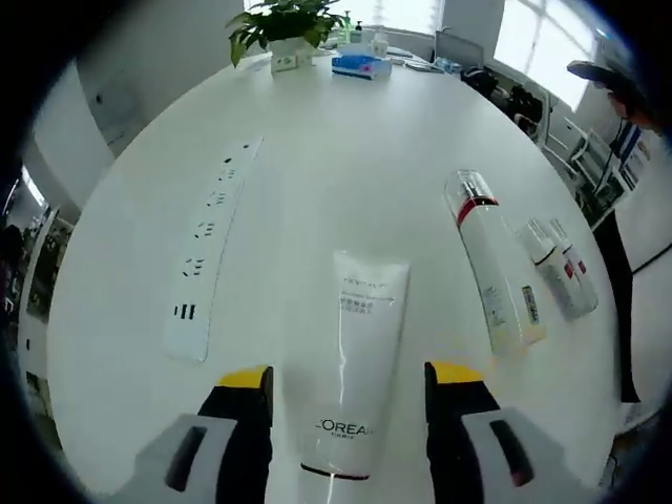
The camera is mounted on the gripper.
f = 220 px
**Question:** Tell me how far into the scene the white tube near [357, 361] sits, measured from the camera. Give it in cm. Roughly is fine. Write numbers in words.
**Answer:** Fourteen centimetres.

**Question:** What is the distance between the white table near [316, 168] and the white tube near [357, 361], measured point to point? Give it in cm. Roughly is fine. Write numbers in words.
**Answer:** Twenty centimetres.

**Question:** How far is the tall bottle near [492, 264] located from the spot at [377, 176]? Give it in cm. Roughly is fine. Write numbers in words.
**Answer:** Fourteen centimetres.

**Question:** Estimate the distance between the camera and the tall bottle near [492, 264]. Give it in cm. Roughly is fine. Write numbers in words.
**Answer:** Fourteen centimetres.

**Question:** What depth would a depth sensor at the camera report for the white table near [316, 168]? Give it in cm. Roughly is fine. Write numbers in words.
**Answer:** Twenty-two centimetres.

